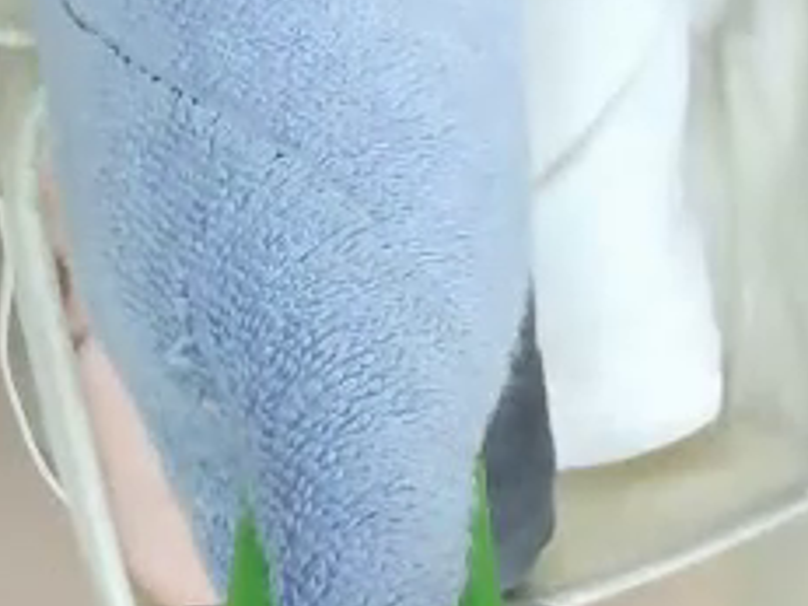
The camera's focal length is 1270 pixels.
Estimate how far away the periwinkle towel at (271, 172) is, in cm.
15.4
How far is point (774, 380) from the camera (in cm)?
48.8
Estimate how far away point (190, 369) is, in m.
0.134
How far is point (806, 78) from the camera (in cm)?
44.0
